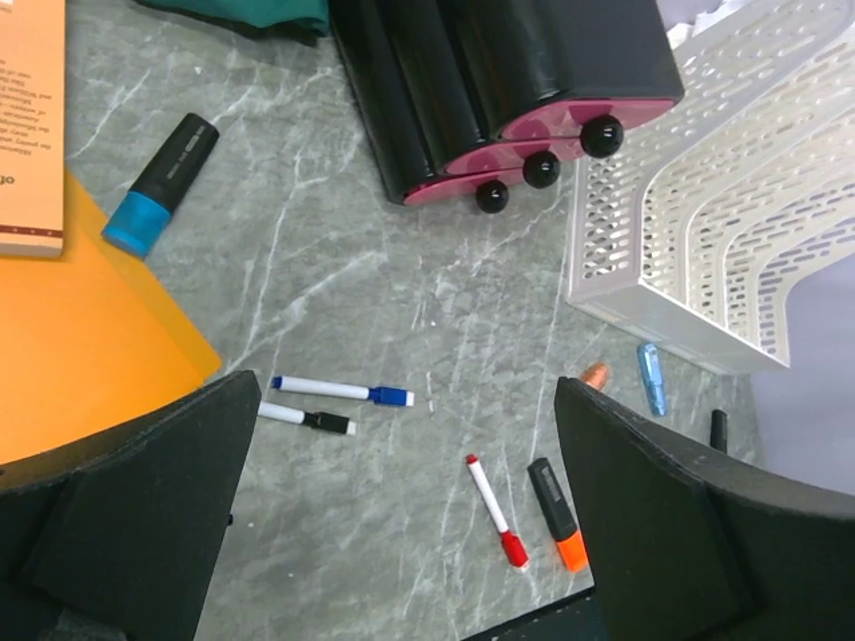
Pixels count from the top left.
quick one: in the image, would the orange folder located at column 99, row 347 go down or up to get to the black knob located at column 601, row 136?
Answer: up
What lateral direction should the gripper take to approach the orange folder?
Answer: left
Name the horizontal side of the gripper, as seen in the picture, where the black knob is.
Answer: right
